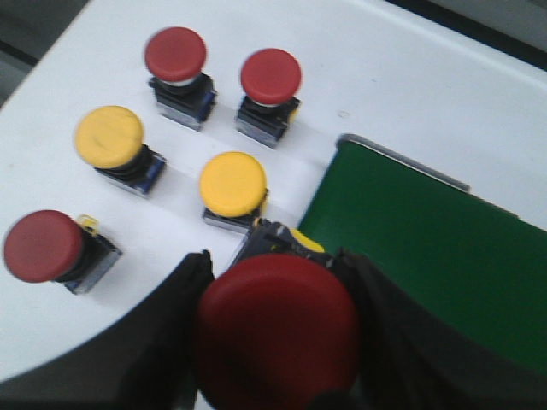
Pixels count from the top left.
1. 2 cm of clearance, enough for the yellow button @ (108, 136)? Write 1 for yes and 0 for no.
0
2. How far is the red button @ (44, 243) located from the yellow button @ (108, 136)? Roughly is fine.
7 cm
